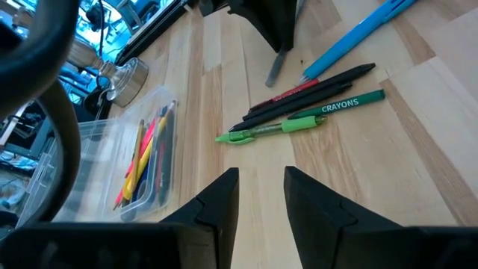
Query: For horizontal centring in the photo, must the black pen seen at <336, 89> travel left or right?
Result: Left.
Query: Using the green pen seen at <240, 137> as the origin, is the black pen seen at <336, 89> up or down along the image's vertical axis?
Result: Up.
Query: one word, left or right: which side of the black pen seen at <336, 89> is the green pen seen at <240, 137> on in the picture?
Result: Left.
